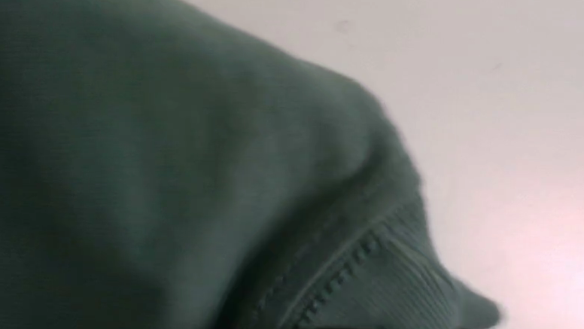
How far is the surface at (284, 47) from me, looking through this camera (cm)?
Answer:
~14.6 centimetres
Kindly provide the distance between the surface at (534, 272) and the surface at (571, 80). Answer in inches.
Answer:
~1.8 inches
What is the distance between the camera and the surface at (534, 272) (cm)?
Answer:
~15.5 centimetres
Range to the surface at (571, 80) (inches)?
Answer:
~6.3 inches
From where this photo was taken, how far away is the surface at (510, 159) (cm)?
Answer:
~15.5 centimetres
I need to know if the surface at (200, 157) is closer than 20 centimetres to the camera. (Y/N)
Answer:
Y
